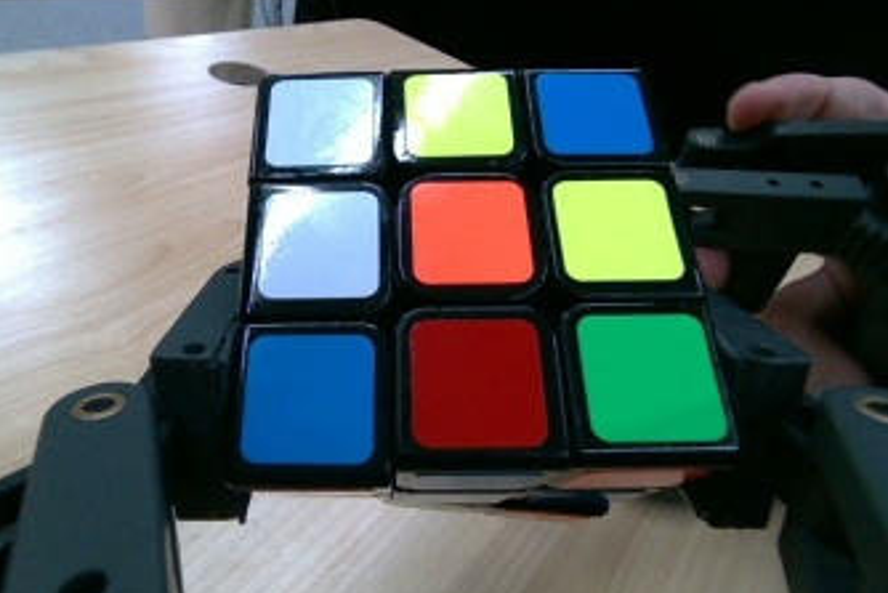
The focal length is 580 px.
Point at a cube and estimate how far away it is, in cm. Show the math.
Location: (477, 275)
Edge pixels: (240, 288), (703, 288)
Apparent size = 703 − 240 = 463 px
True size ≈ 6.1 cm
Depth = focal length × true size / apparent size = 580 × 6.1 / 463 = 7.6 cm
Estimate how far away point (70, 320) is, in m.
0.23
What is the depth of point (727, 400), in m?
0.07
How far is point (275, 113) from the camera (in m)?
0.09
